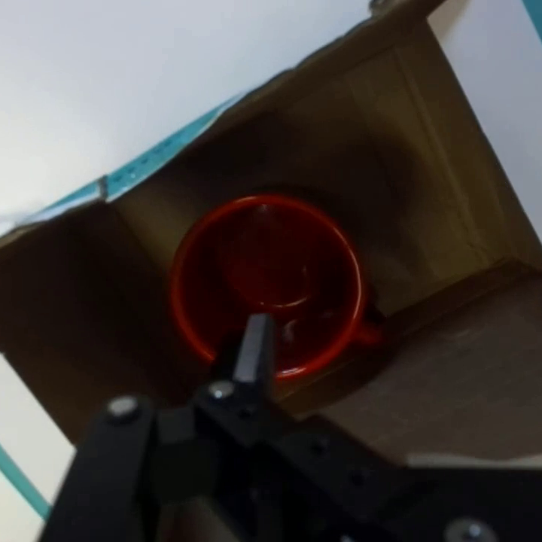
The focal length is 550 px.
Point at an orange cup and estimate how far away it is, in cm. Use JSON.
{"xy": [269, 282], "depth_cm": 35.0}
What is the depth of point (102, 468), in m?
0.09
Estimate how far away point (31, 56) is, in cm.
31.4
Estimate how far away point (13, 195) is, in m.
0.34
